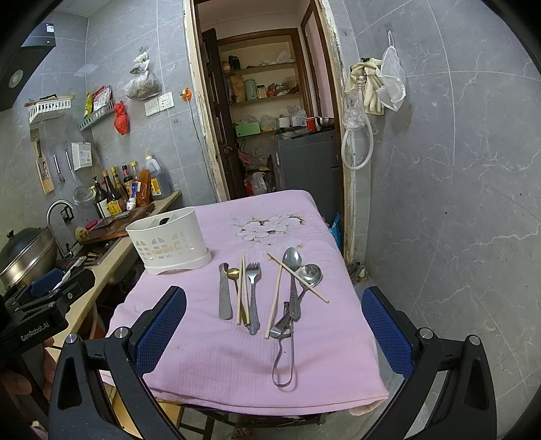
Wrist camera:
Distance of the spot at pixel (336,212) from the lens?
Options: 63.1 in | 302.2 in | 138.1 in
63.1 in
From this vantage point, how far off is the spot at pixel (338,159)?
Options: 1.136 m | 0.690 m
1.136 m
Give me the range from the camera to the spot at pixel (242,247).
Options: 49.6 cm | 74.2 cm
49.6 cm
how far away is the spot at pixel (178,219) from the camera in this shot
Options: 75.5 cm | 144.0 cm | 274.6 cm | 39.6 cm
39.6 cm
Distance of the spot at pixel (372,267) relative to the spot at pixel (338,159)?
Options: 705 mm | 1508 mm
705 mm
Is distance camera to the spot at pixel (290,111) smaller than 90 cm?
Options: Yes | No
No
